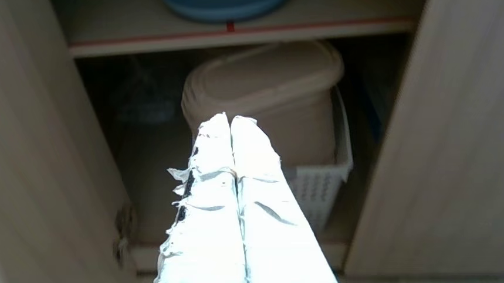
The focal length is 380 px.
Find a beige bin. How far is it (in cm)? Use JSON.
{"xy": [269, 82], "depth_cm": 55.8}
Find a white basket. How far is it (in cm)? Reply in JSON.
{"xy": [315, 181], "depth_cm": 61.2}
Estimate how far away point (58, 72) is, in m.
0.475
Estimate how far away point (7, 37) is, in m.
0.374
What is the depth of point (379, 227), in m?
0.584
